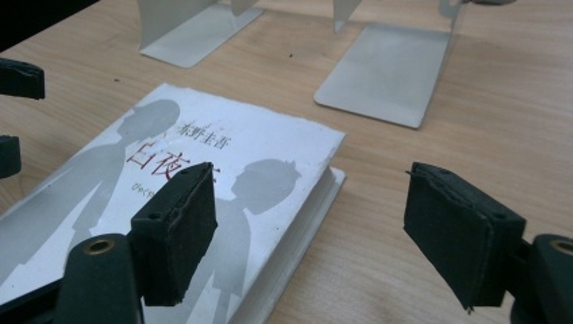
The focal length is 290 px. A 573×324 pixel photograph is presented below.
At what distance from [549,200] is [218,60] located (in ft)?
0.937

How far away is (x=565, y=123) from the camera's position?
0.185m

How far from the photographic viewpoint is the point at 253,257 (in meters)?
0.117

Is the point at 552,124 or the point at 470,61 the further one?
the point at 470,61

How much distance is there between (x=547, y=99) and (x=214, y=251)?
0.237 m

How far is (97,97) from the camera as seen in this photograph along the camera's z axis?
0.294 meters

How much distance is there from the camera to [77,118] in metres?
0.277

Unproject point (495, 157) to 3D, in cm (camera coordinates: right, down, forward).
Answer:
(12.7, -0.3, 17.7)

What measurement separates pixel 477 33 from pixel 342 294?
10.15 inches

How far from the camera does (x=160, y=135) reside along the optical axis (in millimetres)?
176

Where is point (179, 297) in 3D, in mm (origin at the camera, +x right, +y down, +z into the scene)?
(-25, 32, 69)

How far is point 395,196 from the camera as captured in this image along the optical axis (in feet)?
0.567

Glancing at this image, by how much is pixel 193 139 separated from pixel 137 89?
0.167 metres

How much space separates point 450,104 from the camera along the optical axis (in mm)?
210

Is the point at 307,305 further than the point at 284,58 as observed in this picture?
No

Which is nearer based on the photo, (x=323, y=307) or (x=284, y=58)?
(x=323, y=307)

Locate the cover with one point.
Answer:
(203,155)

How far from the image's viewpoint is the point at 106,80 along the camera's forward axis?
12.33 inches
